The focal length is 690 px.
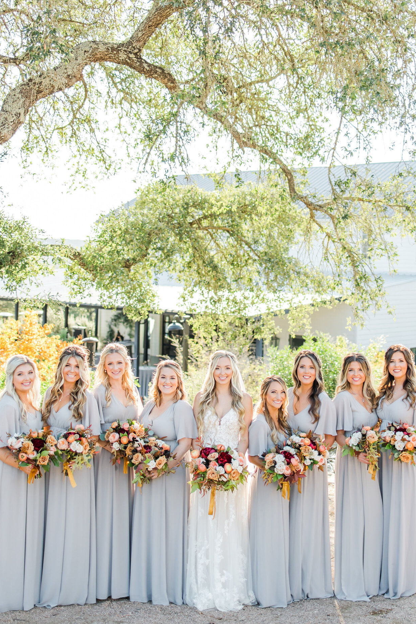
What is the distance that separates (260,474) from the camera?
5.81 meters

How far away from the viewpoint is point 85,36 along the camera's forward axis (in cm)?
827

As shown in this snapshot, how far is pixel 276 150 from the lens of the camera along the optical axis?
8.42m

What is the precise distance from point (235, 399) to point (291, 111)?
4.30 m

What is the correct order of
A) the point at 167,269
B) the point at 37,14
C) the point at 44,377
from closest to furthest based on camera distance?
1. the point at 37,14
2. the point at 167,269
3. the point at 44,377

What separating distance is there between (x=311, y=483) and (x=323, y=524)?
1.20ft

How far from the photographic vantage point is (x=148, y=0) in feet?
26.4

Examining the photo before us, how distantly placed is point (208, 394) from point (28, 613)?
7.30 ft

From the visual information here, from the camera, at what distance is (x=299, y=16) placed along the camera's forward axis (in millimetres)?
6724

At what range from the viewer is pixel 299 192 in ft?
28.4

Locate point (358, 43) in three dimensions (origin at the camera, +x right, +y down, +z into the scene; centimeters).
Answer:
(149, -265, 674)

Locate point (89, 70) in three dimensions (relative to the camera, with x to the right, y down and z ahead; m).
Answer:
(-1.60, -3.24, 9.16)

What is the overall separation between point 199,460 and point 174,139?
3.87m

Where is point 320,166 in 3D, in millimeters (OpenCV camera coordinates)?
(4626, -5948, 28203)

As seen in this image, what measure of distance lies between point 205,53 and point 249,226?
9.18 ft

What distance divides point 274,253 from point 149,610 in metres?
4.82

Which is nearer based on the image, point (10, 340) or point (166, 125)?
point (166, 125)

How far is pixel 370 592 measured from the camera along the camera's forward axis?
6037 millimetres

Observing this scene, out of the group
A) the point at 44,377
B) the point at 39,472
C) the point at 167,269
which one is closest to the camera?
the point at 39,472

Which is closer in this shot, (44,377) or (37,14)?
(37,14)

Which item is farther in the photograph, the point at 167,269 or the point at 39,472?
the point at 167,269

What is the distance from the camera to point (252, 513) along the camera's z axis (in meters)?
5.93

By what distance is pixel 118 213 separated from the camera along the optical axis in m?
8.91
